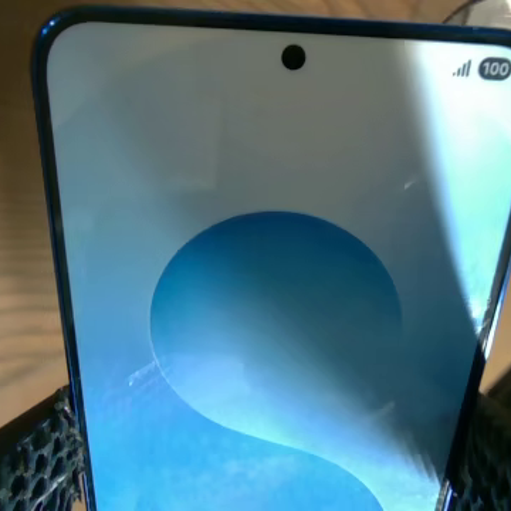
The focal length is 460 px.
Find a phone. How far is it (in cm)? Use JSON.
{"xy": [288, 156], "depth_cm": 7.0}
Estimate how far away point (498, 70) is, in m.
0.07
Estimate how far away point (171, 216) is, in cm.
7.4
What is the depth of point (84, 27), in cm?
6.4
